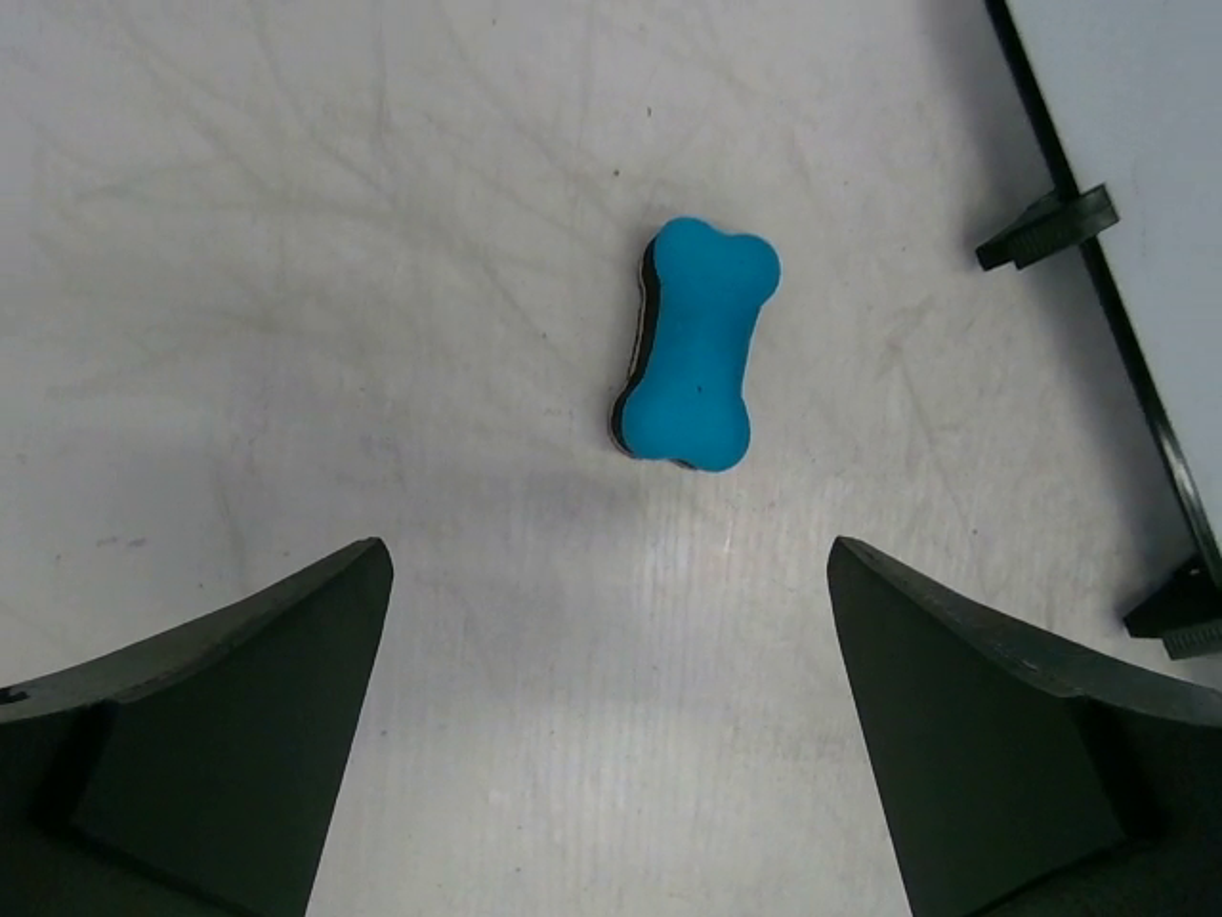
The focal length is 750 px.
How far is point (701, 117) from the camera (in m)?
0.240
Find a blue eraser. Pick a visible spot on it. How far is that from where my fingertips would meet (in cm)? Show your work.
Where the fingertips would meet: pixel (607, 556), depth ≈ 14.9 cm
Blue eraser: pixel (707, 277), depth ≈ 21.9 cm
Forward = object depth − fingertip depth = 21.9 − 14.9 = 7.0 cm
Right of the fingertips ≈ 2.8 cm
Down from the fingertips ≈ -7.3 cm
Straight-line distance = √(forward² + right² + down²) = √(7.0² + 2.8² + (-7.3)²) = 10.5 cm
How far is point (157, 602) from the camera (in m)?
0.207
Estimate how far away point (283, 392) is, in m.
0.214
